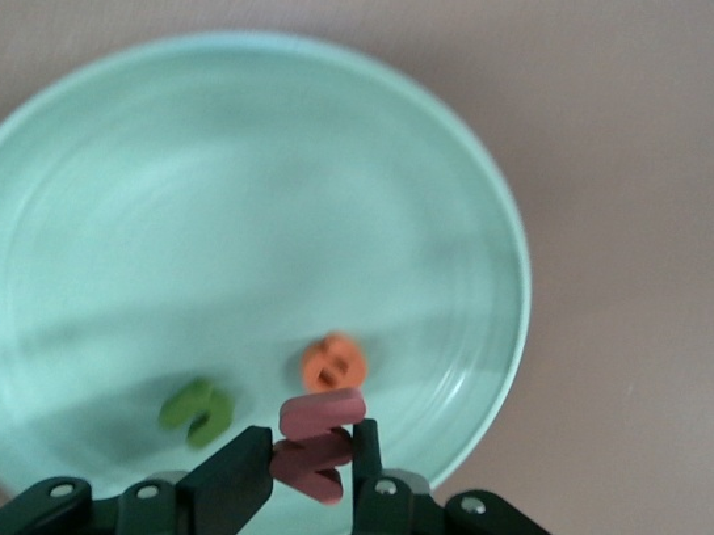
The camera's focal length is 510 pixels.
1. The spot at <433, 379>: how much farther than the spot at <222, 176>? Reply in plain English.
From the viewpoint, the spot at <433, 379> is farther than the spot at <222, 176> by approximately 1.5 inches.
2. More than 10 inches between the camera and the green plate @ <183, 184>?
Nope.
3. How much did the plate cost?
Can't tell from a photo
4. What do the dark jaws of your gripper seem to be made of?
Black plastic, by the look of it
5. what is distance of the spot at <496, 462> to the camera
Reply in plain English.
The spot at <496, 462> appears at a camera distance of 9.8 inches.
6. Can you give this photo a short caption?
Gripper holding a pink piece over a plate
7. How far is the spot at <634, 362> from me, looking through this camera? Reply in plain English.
The distance from the camera to the spot at <634, 362> is 9.7 inches.
